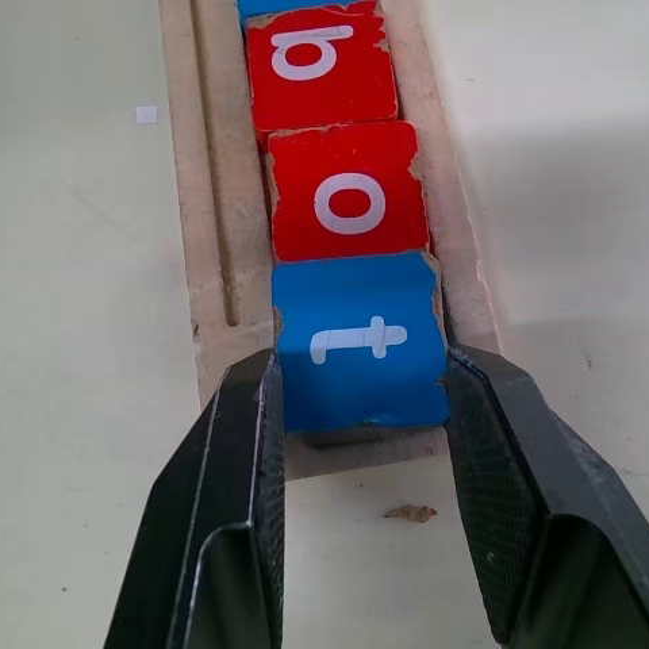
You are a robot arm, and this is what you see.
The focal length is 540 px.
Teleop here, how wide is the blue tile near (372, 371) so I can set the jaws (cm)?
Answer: I'd estimate 2.9 centimetres.
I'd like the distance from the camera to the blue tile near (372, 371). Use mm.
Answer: Its depth is about 92 millimetres.
